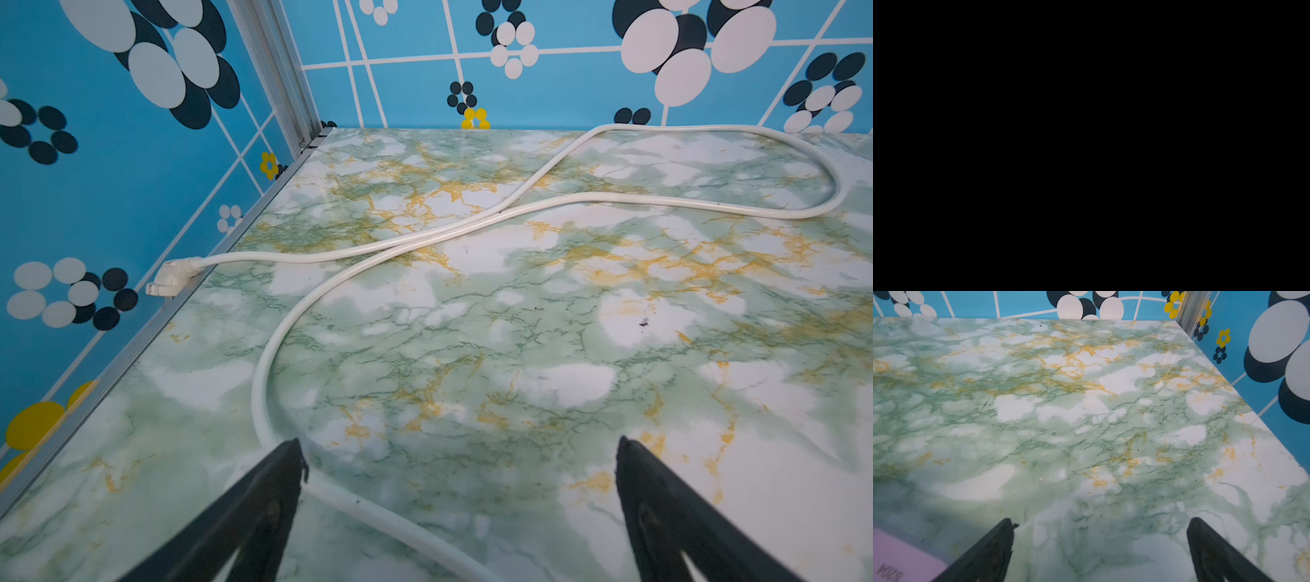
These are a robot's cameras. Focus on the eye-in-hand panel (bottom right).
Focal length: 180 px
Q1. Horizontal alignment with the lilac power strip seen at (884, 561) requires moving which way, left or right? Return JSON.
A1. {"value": "left"}

